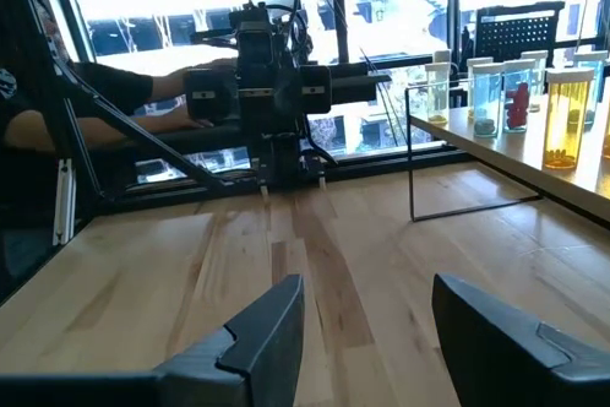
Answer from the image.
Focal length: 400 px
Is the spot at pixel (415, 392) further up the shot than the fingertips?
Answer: No.
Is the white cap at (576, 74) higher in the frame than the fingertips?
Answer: Yes.
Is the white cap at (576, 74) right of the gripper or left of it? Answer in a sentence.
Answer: To bring the tool in line with the white cap at (576, 74), nudge it right.
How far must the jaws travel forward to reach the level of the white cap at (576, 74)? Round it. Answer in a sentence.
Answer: The white cap at (576, 74) lies ahead of the gripper tips, along the gripper axis, by 16 cm.
